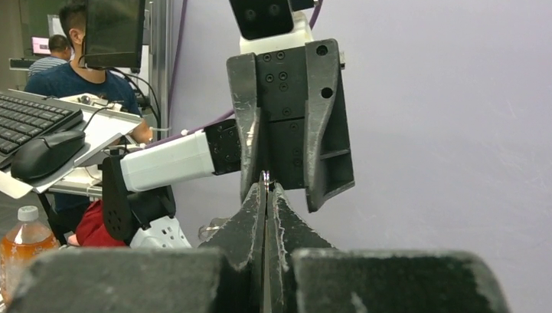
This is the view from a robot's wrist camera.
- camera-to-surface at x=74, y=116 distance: 52.0 centimetres
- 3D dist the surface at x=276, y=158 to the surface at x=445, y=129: 52.5 centimetres
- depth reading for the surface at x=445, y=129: 64.5 centimetres
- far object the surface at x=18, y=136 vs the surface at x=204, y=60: The surface at x=204, y=60
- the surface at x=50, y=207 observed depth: 147.9 centimetres
